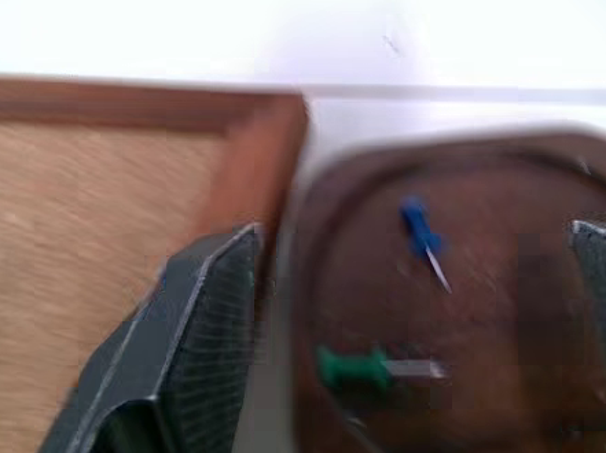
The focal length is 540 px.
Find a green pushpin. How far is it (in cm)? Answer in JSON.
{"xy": [374, 369], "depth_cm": 11.3}
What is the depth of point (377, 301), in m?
0.12
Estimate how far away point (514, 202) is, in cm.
13.3
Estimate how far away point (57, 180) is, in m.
0.15
